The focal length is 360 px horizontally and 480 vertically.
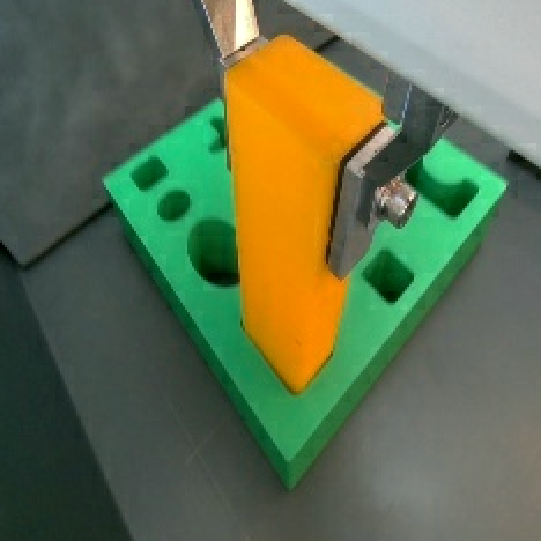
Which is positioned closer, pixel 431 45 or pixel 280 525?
pixel 431 45

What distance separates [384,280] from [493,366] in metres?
0.090

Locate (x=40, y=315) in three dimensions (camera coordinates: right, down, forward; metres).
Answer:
(-0.195, 0.029, 0.303)

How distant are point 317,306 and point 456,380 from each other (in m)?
0.155

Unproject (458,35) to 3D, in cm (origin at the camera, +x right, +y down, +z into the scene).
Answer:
(3.4, -3.1, 6.4)

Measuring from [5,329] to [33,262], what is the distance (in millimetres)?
95

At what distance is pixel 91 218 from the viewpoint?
0.354m

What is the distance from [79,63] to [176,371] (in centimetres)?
23.9

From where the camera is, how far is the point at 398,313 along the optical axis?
23.0cm

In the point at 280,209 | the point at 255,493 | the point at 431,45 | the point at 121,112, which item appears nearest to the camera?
the point at 431,45

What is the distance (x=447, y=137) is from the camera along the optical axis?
0.381 meters

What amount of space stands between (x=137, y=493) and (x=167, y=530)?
0.092 feet

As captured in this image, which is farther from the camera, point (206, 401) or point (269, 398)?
point (206, 401)

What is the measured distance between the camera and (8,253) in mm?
330

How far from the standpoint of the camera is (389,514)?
0.723 feet

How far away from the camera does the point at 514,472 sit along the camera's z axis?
0.228 meters

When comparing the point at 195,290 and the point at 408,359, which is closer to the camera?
the point at 195,290

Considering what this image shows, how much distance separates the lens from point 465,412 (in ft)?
0.810

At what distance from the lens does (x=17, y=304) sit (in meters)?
0.289

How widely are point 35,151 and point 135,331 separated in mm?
159

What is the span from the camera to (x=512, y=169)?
354 mm

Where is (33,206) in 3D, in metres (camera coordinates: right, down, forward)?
(-0.214, -0.043, 0.324)

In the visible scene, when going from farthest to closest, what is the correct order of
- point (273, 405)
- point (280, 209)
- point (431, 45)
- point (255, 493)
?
point (255, 493) → point (273, 405) → point (280, 209) → point (431, 45)
